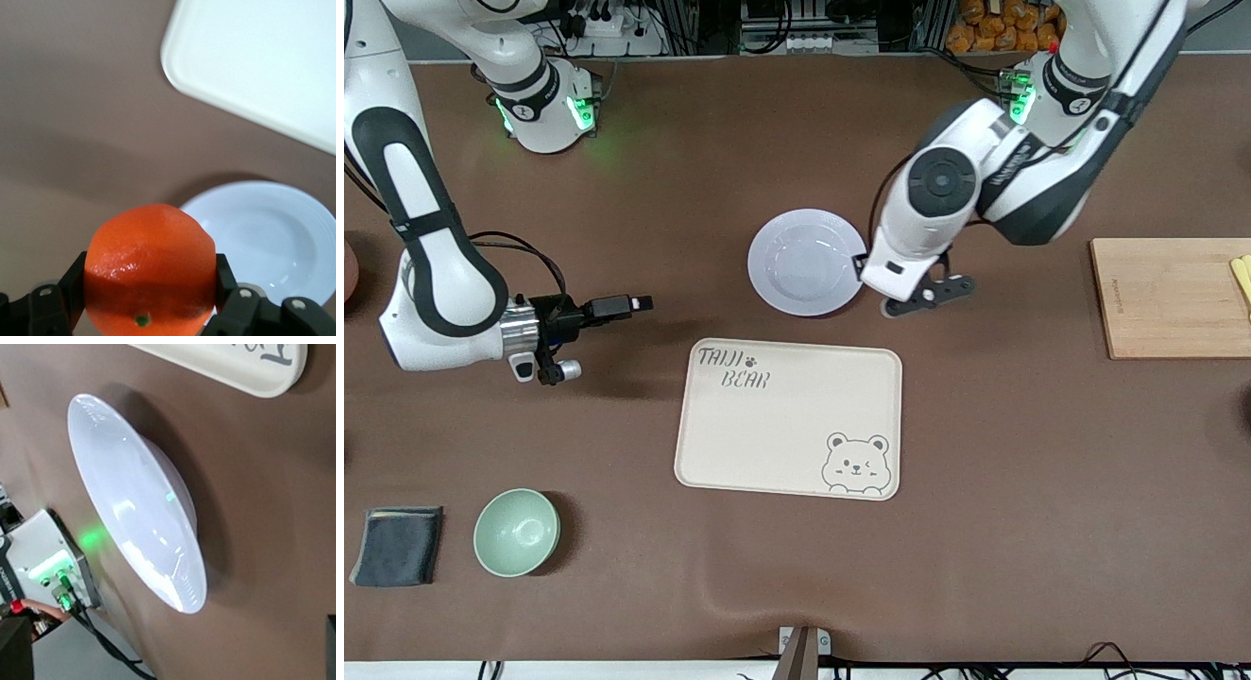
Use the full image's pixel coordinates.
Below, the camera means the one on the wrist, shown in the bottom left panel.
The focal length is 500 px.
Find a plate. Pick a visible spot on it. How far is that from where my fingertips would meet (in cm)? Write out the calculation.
Where the fingertips would meet: at (179, 623), depth ≈ 16.4 cm
Plate: at (138, 503), depth ≈ 50.3 cm
Forward = object depth − fingertip depth = 50.3 − 16.4 = 33.9 cm
Right of the fingertips ≈ -6.4 cm
Down from the fingertips ≈ 0.4 cm
Distance = √(forward² + right² + down²) = √(33.9² + (-6.4)² + 0.4²) = 34.5 cm
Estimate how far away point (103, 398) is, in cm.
48.9
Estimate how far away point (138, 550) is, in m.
0.516
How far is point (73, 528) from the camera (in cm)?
88.3
